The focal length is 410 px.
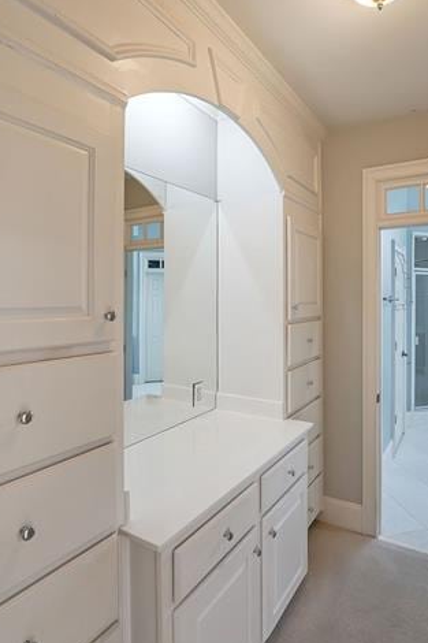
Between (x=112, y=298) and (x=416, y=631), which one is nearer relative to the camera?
(x=112, y=298)

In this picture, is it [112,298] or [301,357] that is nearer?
[112,298]

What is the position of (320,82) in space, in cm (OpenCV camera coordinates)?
(58, -130, 207)

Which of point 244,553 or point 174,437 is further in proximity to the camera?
point 174,437

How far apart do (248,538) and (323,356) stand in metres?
1.47

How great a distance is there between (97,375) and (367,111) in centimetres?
227

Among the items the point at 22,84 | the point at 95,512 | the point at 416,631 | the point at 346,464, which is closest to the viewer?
the point at 22,84

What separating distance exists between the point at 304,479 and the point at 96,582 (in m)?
1.16

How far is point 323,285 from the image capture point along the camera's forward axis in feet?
8.95

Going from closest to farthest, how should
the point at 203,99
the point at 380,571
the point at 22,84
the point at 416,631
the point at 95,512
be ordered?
the point at 22,84 → the point at 95,512 → the point at 203,99 → the point at 416,631 → the point at 380,571

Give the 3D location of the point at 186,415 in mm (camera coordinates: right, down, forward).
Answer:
(-128, 495, 2247)

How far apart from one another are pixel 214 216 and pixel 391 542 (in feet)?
7.53

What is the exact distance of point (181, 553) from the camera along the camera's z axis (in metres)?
1.22

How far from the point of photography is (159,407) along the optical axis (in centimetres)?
209

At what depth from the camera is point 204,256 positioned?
92.4 inches

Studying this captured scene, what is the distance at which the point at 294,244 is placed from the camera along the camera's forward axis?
2266 millimetres

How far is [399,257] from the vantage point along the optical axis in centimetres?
425

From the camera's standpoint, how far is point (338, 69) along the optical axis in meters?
1.94

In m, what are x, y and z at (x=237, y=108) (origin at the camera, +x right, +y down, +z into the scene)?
(0.11, -0.94, 1.73)

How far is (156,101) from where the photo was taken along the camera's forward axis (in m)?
1.92

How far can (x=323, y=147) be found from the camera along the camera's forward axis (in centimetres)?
266

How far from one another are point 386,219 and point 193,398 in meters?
1.63

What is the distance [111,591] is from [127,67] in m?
1.48
